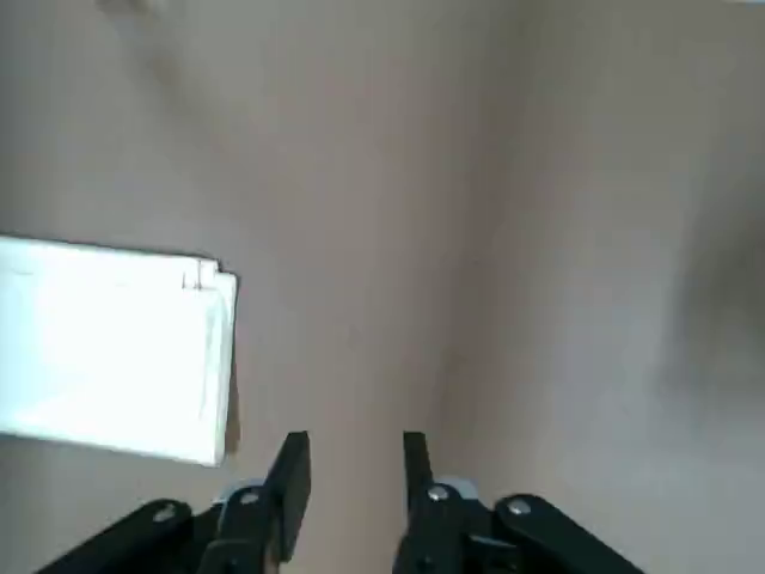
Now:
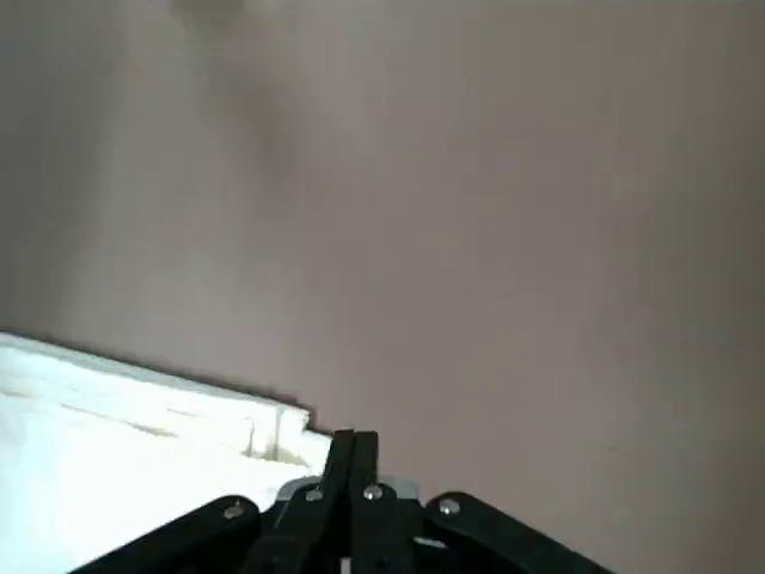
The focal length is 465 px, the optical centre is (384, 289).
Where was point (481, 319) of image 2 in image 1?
[307, 196]
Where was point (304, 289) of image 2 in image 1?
[206, 188]
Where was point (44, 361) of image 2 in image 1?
[46, 251]
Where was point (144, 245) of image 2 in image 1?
[104, 170]
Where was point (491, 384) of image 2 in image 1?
[316, 231]
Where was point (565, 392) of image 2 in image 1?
[355, 231]
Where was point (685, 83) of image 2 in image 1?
[401, 54]
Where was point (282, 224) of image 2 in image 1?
[189, 150]
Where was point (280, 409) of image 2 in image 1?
[200, 262]
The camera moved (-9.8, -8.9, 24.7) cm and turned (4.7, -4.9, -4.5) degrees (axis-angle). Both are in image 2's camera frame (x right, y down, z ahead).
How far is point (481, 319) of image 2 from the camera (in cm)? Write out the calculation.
In image 1: (307, 196)
Lens distortion: small
Without the rotation = (307, 196) rotated by (-4.7, 4.9, 4.5) degrees = (354, 232)
Disparity in x = 354 - 481 = -127 px
Pixels from centre = 354 - 384 = -30 px
Depth = (focal length * move right - pixels from centre * move ahead) / disparity = (465 * (-9.8) - (-30) * 24.7) / (-127) = (-4557 - (-741)) / (-127) = -3816 / (-127) = 30.0 cm
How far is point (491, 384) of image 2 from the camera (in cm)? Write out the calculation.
In image 1: (316, 231)
Lens distortion: small
Without the rotation = (316, 231) rotated by (-4.7, 4.9, 4.5) degrees = (360, 266)
Disparity in x = 360 - 491 = -131 px
Pixels from centre = 360 - 384 = -24 px
Depth = (focal length * move right - pixels from centre * move ahead) / disparity = (465 * (-9.8) - (-24) * 24.7) / (-131) = (-4557 - (-592.8)) / (-131) = -3964.2 / (-131) = 30.3 cm
